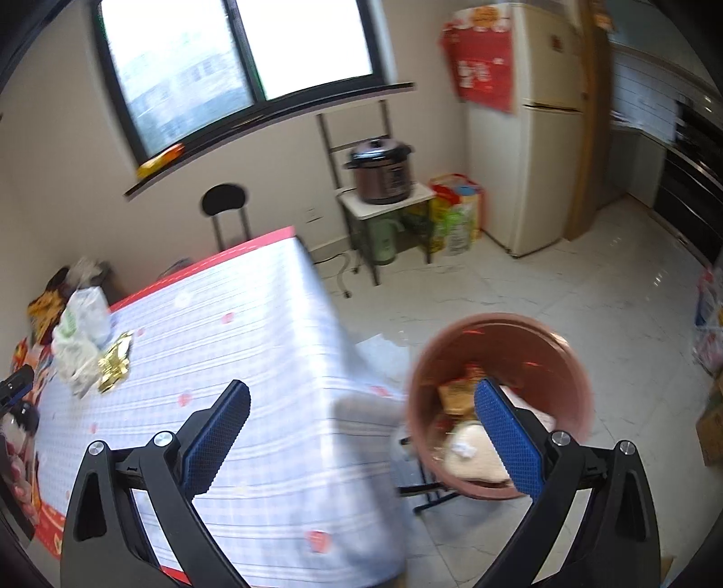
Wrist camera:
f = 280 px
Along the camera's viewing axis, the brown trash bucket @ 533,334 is 337 millimetres out.
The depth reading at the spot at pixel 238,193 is 902 millimetres.
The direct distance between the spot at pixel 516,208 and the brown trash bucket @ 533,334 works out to 1113 millimetres.
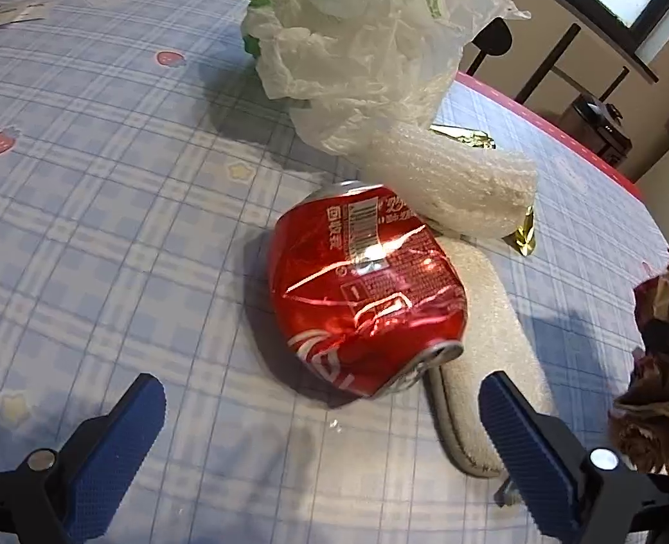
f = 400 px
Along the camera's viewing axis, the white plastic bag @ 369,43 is 206 millimetres out.
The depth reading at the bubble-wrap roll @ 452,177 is 227 millimetres.
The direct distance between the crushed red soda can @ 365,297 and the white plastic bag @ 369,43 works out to 148 millimetres.
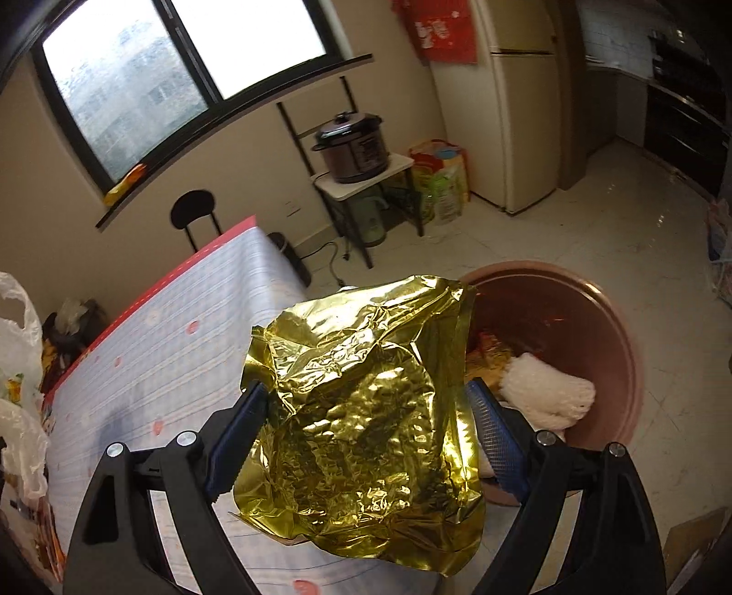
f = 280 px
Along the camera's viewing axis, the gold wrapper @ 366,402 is 98 millimetres out.
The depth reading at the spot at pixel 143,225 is 1000 millimetres.
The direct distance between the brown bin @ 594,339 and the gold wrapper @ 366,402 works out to 284 millimetres.
